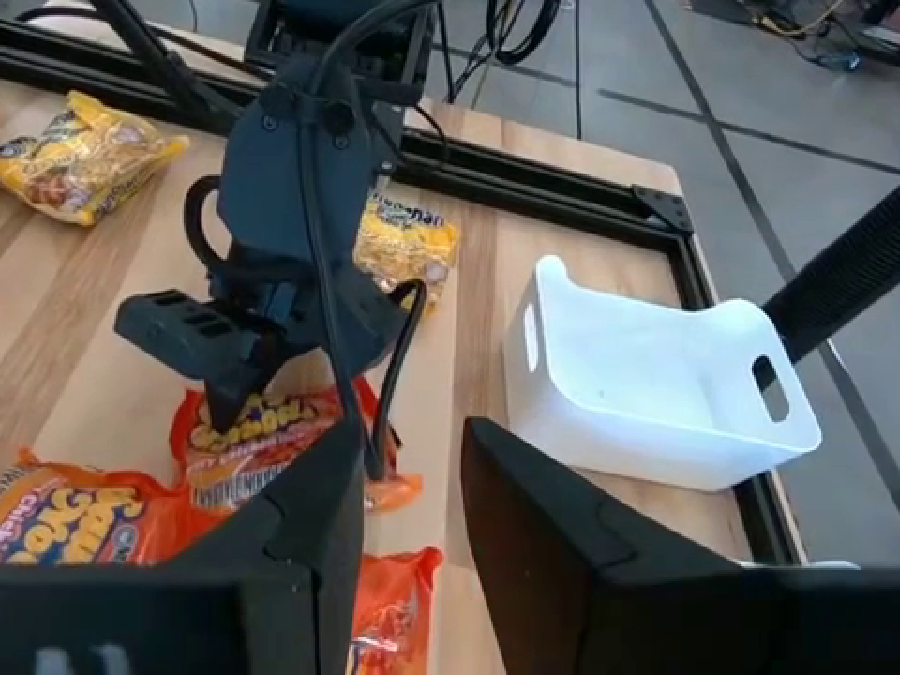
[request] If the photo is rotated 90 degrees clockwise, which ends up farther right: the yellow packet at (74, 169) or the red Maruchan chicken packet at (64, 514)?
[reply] The yellow packet
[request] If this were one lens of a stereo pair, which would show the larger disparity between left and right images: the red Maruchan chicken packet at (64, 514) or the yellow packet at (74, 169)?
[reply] The red Maruchan chicken packet
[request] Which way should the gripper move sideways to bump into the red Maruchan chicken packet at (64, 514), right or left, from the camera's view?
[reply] Left
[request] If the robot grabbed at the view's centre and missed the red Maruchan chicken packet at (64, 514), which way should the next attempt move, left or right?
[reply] Left
